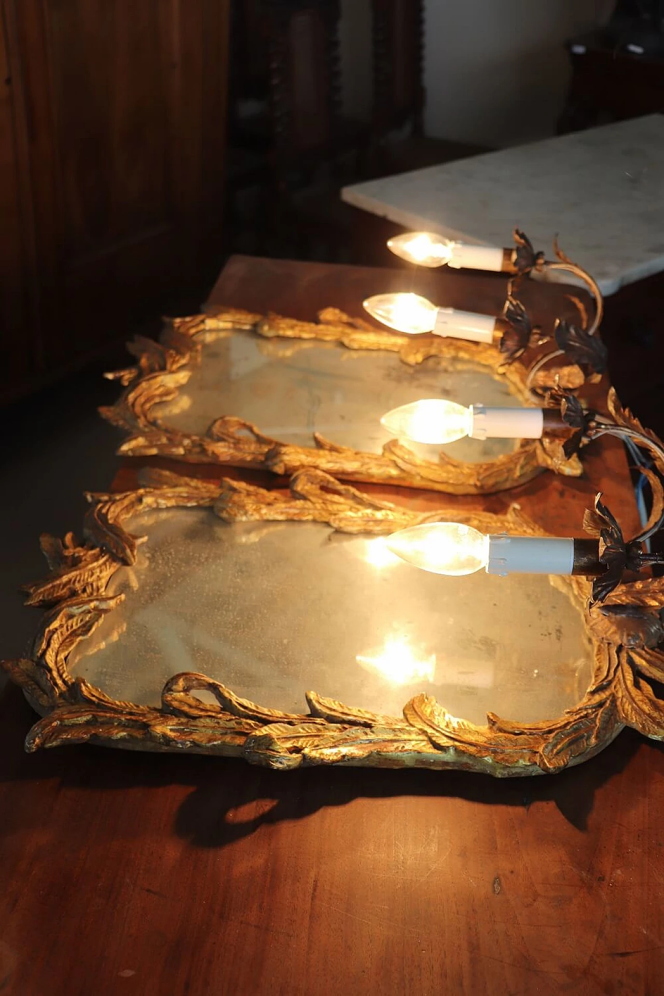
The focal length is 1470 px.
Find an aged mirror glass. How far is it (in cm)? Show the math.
Location: (332, 624)
Opposite edges: (110, 593), (591, 652)
Span in the image = sqrt((591 - 110)^2 + (652 - 593)^2) = 485 px
Physical span: about 36.4 cm
Depth = focal length * physical span / span in the image = 1470 * 36.4 / 485 = 110.3 cm
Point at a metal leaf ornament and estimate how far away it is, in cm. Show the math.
Location: (610, 550)
Opposite edges: (600, 494), (615, 588)
Span in the image = sqrt((615 - 600)^2 + (588 - 494)^2) = 95 px
Physical span: about 6.4 cm
Depth = focal length * physical span / span in the image = 1470 * 6.4 / 95 = 99.0 cm
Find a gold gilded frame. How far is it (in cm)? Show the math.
Location: (327, 455)
Opposite edges: (108, 375), (578, 459)
Span in the image = sqrt((578 - 108)^2 + (459 - 375)^2) = 477 px
Physical span: about 42.4 cm
Depth = focal length * physical span / span in the image = 1470 * 42.4 / 477 = 130.7 cm
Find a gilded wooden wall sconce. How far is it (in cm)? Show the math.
Location: (340, 348)
Opposite edges: (112, 375), (575, 455)
Span in the image = sqrt((575 - 112)^2 + (455 - 375)^2) = 470 px
Physical span: about 43.9 cm
Depth = focal length * physical span / span in the image = 1470 * 43.9 / 470 = 137.3 cm
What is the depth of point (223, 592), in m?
1.126
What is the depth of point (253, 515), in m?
1.204
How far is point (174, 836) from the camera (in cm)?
95.9
